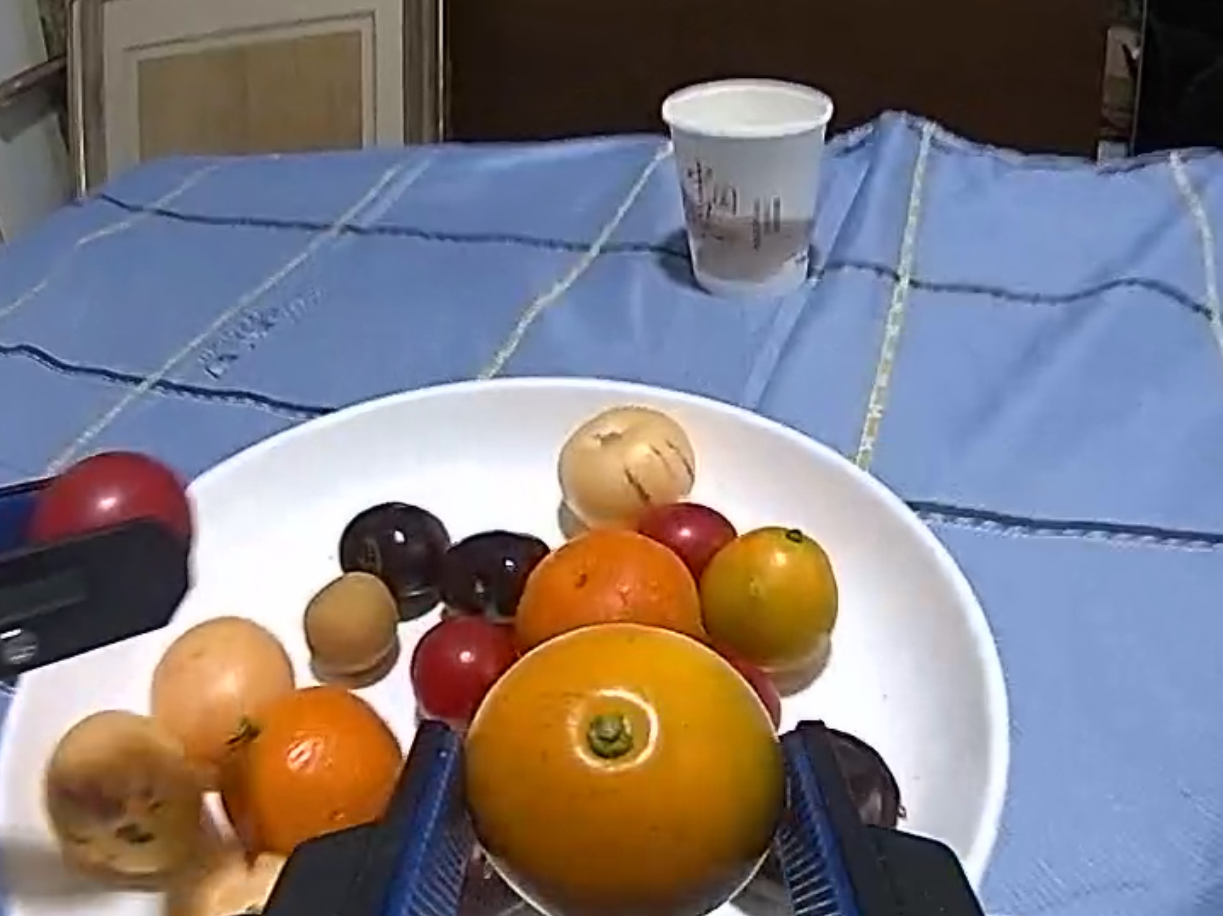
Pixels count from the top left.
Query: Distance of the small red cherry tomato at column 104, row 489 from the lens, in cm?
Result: Approximately 15.8 centimeters.
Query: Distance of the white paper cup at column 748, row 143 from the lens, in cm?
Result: Approximately 41.2 centimeters.
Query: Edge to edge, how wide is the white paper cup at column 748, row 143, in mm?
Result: Probably around 59 millimeters.
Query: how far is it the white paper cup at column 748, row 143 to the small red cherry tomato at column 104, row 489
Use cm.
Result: 32.0 centimeters or so.
